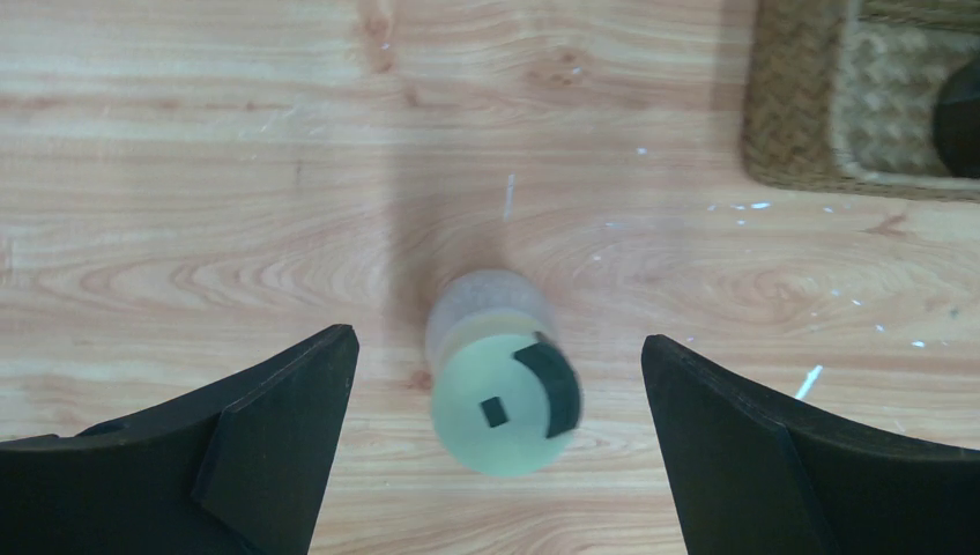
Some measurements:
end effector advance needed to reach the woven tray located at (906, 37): 7 inches.
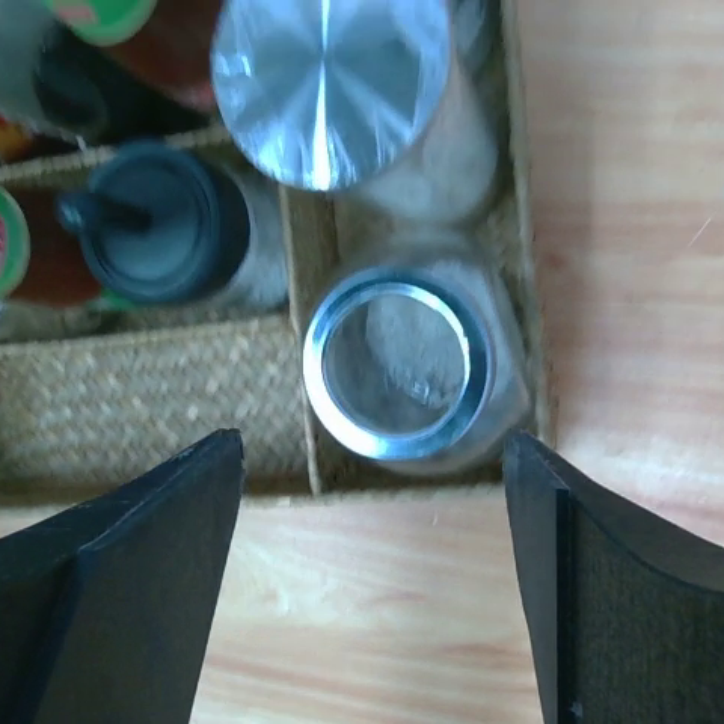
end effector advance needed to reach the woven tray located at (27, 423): 6 inches.
